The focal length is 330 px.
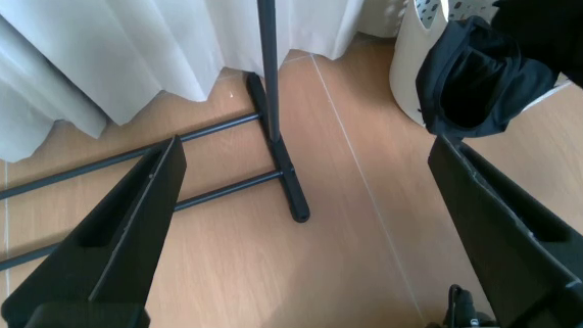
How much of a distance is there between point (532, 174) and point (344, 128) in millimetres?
467

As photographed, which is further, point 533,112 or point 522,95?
point 533,112

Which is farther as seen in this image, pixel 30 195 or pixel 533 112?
pixel 533 112

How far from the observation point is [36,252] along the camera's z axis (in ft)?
2.360

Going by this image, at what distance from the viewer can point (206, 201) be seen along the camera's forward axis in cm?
77.6

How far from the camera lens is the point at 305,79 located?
899 mm

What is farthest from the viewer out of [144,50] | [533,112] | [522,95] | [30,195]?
[533,112]

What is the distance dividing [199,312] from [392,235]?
1.465 ft

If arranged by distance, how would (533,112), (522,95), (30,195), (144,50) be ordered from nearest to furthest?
(522,95)
(144,50)
(30,195)
(533,112)

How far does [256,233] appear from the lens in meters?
0.754

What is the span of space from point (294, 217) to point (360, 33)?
551 mm

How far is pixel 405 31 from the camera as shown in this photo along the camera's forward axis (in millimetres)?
696

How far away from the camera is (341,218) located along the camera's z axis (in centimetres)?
77.2

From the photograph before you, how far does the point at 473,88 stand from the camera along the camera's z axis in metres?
0.556

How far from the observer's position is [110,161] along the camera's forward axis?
788mm

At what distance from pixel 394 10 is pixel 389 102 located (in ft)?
0.737

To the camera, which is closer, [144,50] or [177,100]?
[144,50]

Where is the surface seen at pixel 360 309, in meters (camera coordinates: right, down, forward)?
(0.145, 0.302, 0.707)

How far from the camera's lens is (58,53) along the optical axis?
55.3 cm

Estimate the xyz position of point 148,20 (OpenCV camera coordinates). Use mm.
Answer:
(-246, -247, 569)

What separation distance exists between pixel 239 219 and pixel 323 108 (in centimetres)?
35.0

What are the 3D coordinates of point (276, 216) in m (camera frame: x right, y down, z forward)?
(-0.035, 0.117, 0.768)

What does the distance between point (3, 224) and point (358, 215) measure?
0.808m
